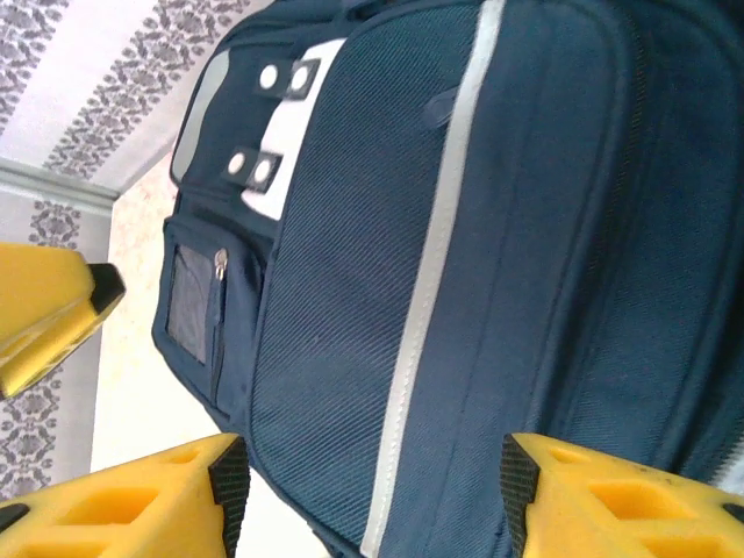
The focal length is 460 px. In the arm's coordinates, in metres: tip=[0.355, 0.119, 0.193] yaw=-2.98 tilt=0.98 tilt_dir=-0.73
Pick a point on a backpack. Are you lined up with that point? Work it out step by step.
Backpack: pixel (546, 233)
Where the gripper would land if lowered vertically: (555, 432)
Gap right in the image ~ 0.010 m
Gap up in the image ~ 0.068 m
Image right, in the arm's axes = (cos(yaw), sin(yaw)) = (cos(-2.98), sin(-2.98)) = (-0.987, -0.161)
Image up, in the arm's axes = (-sin(yaw), cos(yaw)) = (0.161, -0.987)
Move = gap right * image right + gap up * image up = 0.010 * (-0.987, -0.161) + 0.068 * (0.161, -0.987) = (0.001, -0.069) m
Target = tip + move = (0.355, 0.119) + (0.001, -0.069) = (0.356, 0.050) m
Length of the move = sqrt(0.001**2 + (-0.069)**2) = 0.069 m
Lined up (within 0.02 m)? 0.069 >= 0.02, so no
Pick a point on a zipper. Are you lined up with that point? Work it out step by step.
Zipper: pixel (221, 263)
Where the gripper would land if lowered vertically: (555, 432)
Gap right in the image ~ -0.195 m
Gap up in the image ~ 0.098 m
Image right, in the arm's axes = (cos(yaw), sin(yaw)) = (cos(-2.98), sin(-2.98)) = (-0.987, -0.161)
Image up, in the arm's axes = (-sin(yaw), cos(yaw)) = (0.161, -0.987)
Move = gap right * image right + gap up * image up = -0.195 * (-0.987, -0.161) + 0.098 * (0.161, -0.987) = (0.208, -0.065) m
Target = tip + move = (0.355, 0.119) + (0.208, -0.065) = (0.563, 0.054) m
Length of the move = sqrt(0.208**2 + (-0.065)**2) = 0.218 m
Lined up (within 0.02 m)? 0.218 >= 0.02, so no
